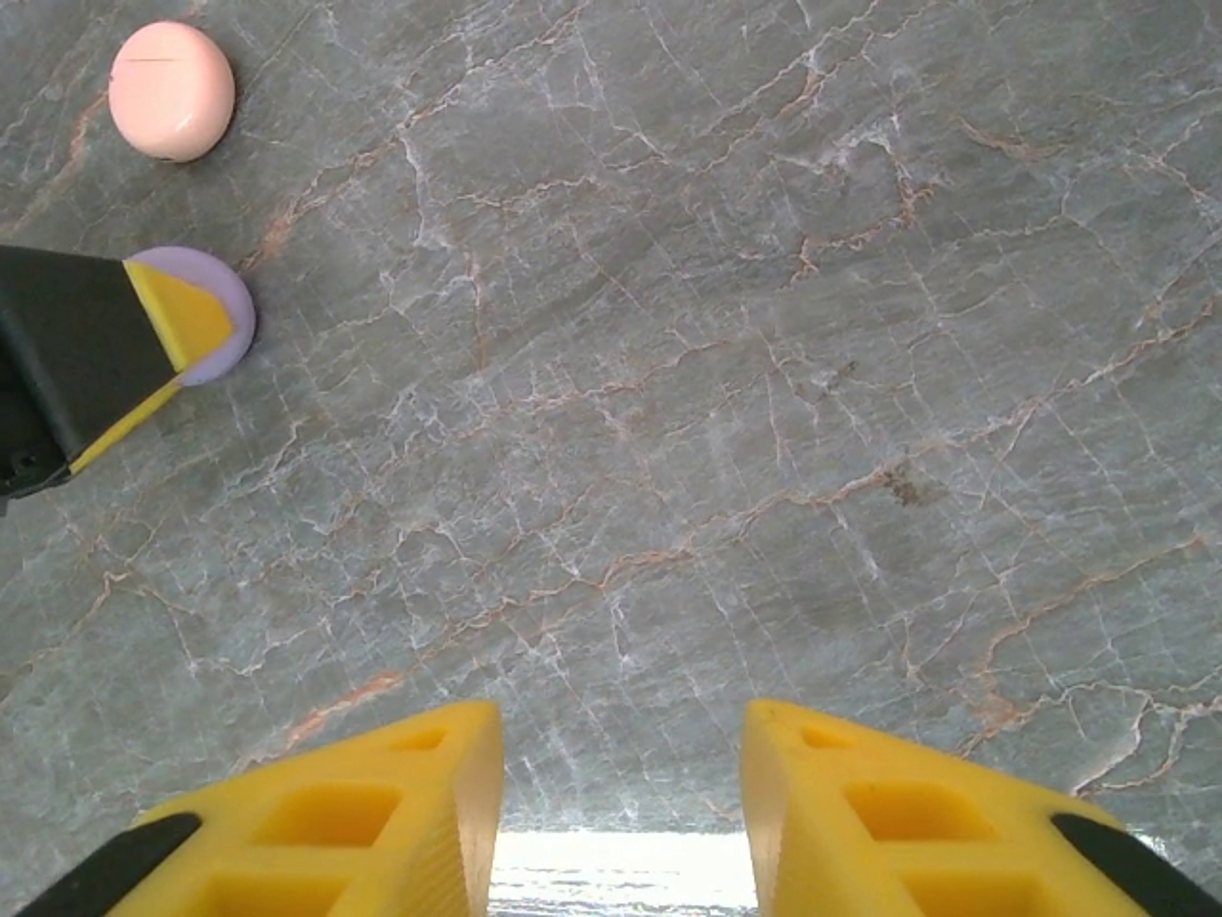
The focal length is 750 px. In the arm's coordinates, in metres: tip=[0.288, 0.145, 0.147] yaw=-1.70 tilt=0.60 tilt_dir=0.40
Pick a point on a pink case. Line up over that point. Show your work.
Pink case: pixel (174, 90)
Spot straight below the gripper: (767, 596)
Gap right in the image ≈ -0.207 m
Gap up in the image ≈ 0.177 m
Image right, in the arm's axes = (cos(yaw), sin(yaw)) = (cos(-1.70), sin(-1.70)) = (-0.129, -0.992)
Image up, in the arm's axes = (-sin(yaw), cos(yaw)) = (0.992, -0.129)
Move = gap right × image right + gap up × image up = -0.207 × (-0.129, -0.992) + 0.177 × (0.992, -0.129) = (0.202, 0.183) m
Target = tip + move = (0.288, 0.145) + (0.202, 0.183) = (0.490, 0.328) m
Distance to move = √(0.202² + 0.183²) = 0.273 m
Lined up to begin with (within 0.02 m)? 0.273 ≥ 0.02, so no
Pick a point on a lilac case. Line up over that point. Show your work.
Lilac case: pixel (235, 308)
Spot straight below the gripper: (767, 596)
Gap right in the image ≈ -0.181 m
Gap up in the image ≈ 0.095 m
Image right, in the arm's axes = (cos(yaw), sin(yaw)) = (cos(-1.70), sin(-1.70)) = (-0.129, -0.992)
Image up, in the arm's axes = (-sin(yaw), cos(yaw)) = (0.992, -0.129)
Move = gap right × image right + gap up × image up = -0.181 × (-0.129, -0.992) + 0.095 × (0.992, -0.129) = (0.118, 0.167) m
Target = tip + move = (0.288, 0.145) + (0.118, 0.167) = (0.406, 0.312) m
Distance to move = √(0.118² + 0.167²) = 0.204 m
Lined up to begin with (within 0.02 m)? 0.204 ≥ 0.02, so no
